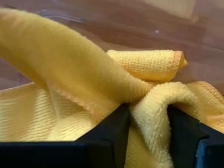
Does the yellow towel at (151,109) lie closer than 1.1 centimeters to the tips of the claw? No.
